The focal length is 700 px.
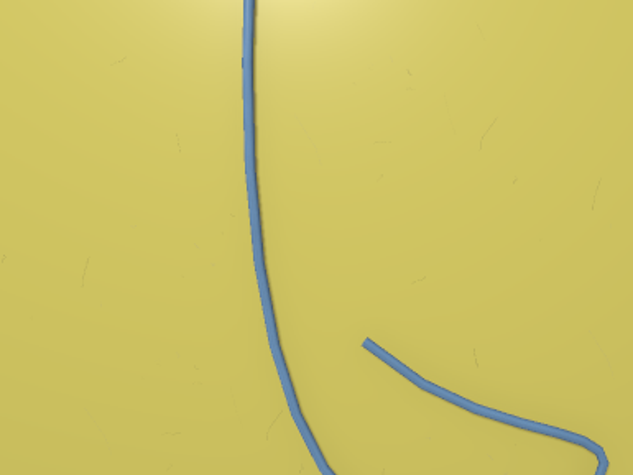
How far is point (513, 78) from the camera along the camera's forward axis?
36.3 centimetres

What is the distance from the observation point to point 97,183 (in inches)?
15.91

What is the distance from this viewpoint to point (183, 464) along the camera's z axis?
1.336 feet

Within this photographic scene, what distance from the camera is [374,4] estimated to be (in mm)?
373

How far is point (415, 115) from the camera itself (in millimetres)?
373

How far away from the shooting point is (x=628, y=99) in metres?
0.354

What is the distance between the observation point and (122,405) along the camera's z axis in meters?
0.411

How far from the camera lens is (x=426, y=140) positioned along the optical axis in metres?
0.373

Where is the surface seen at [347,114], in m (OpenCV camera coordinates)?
(0.018, -0.066, 0.379)

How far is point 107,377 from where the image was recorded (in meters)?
0.411
